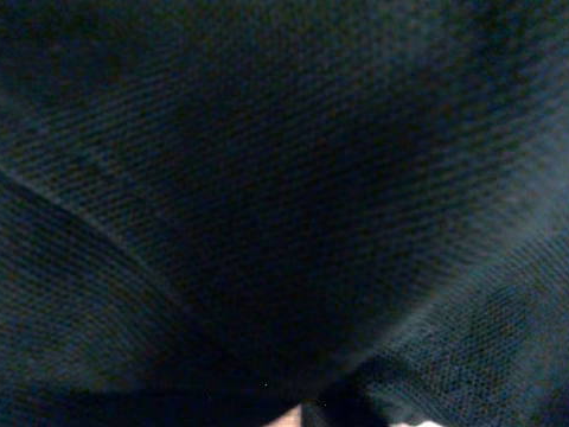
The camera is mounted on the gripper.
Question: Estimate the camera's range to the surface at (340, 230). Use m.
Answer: 0.069

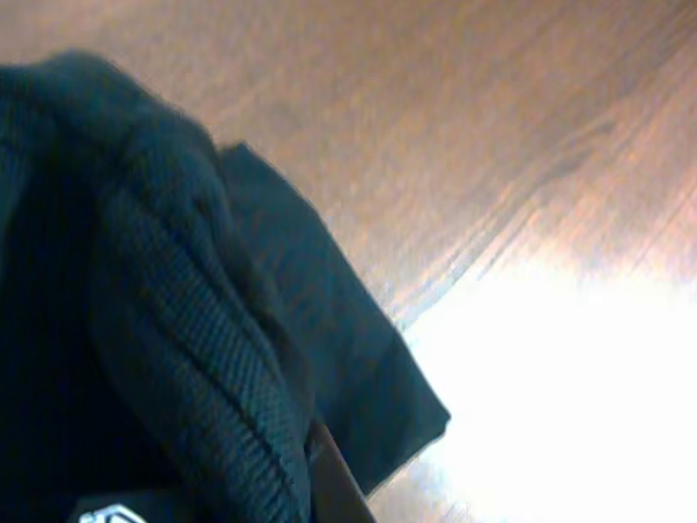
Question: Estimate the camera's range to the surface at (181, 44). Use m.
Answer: 0.320

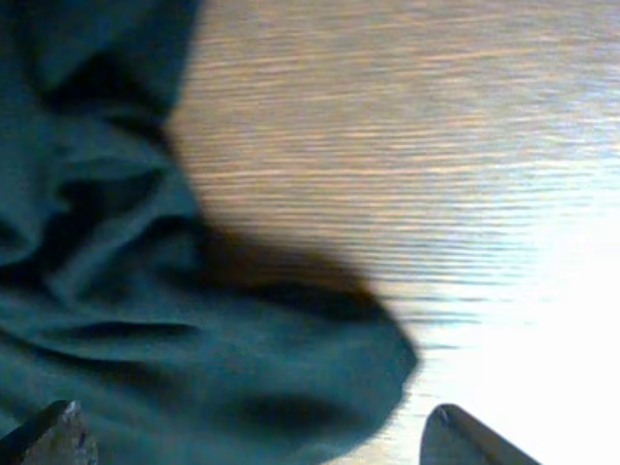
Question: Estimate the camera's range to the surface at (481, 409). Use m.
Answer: 0.220

